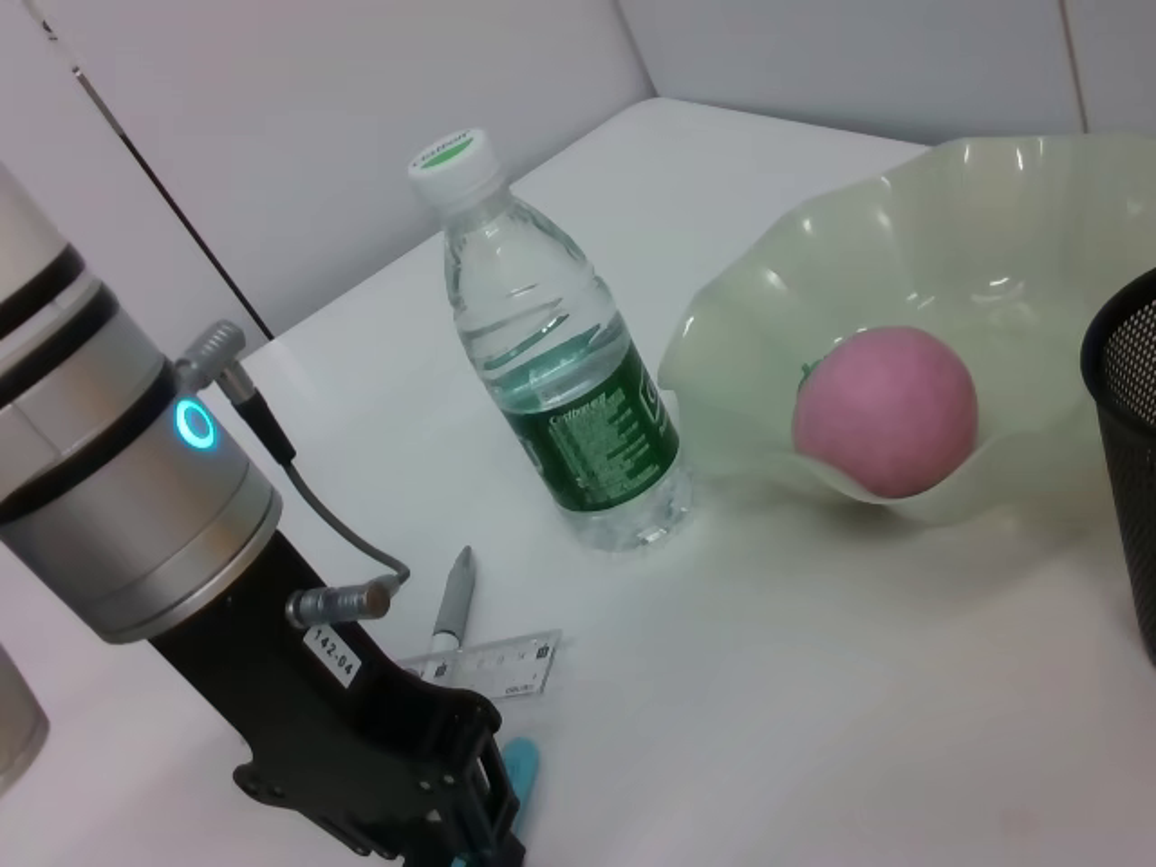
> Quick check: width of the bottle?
It's about 5.9 cm across.
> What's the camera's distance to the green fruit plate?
46.4 cm.
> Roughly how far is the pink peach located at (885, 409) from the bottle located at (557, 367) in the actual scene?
The distance is about 11.8 cm.
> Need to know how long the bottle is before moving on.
Estimated 17.9 cm.
